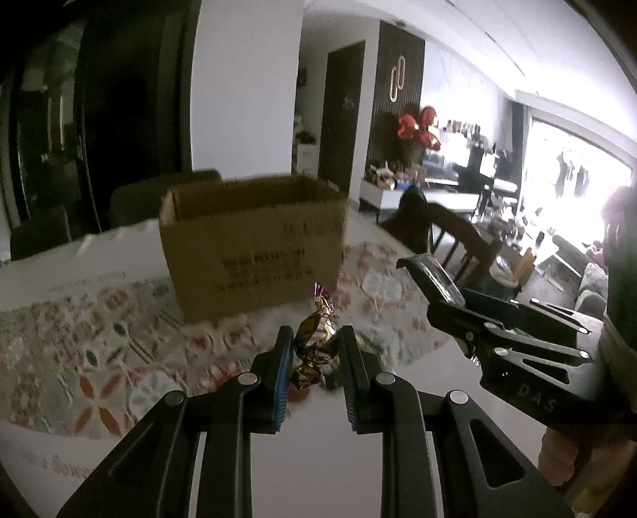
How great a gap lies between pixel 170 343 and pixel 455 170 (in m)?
3.769

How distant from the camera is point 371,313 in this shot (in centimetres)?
35.1

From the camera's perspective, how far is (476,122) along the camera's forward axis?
2558mm

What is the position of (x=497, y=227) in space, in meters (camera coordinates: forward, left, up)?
(1.619, -1.533, 0.363)

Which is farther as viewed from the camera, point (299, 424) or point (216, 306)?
point (216, 306)

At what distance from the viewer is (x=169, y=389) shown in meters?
0.217

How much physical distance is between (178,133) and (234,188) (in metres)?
1.158

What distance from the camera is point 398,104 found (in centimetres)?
210.5

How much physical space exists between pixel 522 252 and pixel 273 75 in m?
2.083

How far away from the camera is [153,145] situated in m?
1.088

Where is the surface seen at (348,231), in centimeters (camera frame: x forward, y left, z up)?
(56.9, -7.8, 9.2)

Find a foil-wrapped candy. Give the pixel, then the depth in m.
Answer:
[312,343], 0.107 m

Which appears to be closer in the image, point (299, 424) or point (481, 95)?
point (299, 424)

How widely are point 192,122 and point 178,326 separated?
47.87 inches

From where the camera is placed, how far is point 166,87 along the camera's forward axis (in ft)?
2.963

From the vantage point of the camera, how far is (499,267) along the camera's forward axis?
1347 mm

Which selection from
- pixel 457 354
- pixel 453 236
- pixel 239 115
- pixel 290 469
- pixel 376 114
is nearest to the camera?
pixel 290 469

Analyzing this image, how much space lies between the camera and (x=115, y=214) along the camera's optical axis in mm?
519

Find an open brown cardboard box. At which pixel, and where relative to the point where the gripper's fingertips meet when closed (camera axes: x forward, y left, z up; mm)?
[254,246], offset (143, 69, 62)
